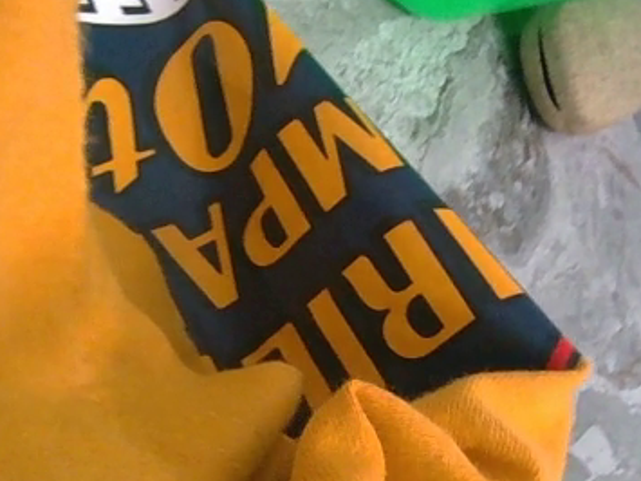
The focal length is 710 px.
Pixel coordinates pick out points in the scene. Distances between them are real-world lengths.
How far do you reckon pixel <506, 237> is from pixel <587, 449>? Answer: Roughly 3.4 in.
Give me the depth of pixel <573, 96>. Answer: The depth is 12.1 in.
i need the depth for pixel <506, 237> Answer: Around 10.7 in.
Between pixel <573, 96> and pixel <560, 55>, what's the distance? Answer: Around 0.7 in.
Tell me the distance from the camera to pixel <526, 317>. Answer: The camera is 4.6 in from pixel <526, 317>.
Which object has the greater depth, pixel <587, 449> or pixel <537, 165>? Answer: Pixel <537, 165>, I'd say.
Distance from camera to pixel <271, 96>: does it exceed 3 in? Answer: yep
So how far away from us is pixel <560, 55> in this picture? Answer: Pixel <560, 55> sits about 12.0 in away.
